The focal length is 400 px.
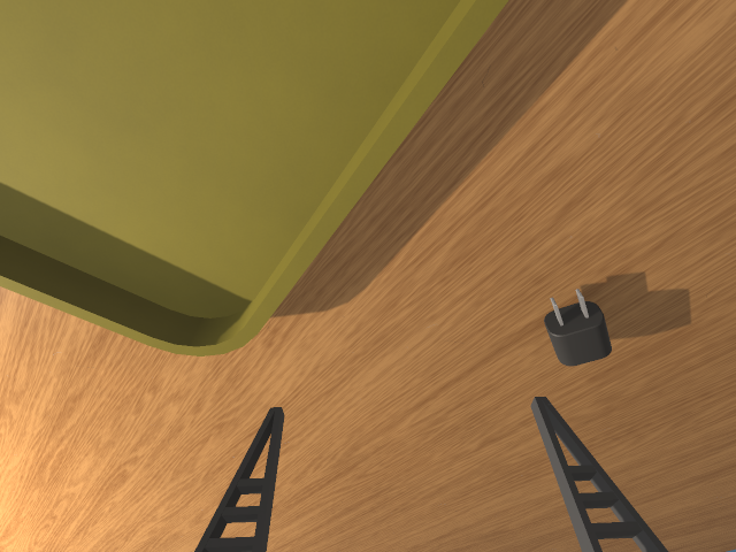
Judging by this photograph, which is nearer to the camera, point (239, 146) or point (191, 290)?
point (239, 146)

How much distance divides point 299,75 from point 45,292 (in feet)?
0.529

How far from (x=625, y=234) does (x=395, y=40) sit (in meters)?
0.139

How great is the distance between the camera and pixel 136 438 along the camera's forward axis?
324mm

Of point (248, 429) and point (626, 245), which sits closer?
point (626, 245)

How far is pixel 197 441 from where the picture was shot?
1.060 ft

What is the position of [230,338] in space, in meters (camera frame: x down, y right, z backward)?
(0.033, -0.072, -0.210)

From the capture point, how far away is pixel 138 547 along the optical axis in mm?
483

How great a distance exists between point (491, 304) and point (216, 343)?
151mm

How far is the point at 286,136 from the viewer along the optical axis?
16.4 centimetres

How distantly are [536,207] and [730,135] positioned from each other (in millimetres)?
77

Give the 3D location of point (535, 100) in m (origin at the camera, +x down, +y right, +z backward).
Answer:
(-0.068, 0.065, -0.156)

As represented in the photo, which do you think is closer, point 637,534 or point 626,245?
point 637,534

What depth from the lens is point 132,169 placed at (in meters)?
0.176

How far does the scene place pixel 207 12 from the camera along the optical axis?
138 millimetres

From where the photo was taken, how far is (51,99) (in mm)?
158

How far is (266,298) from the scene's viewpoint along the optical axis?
0.627 feet
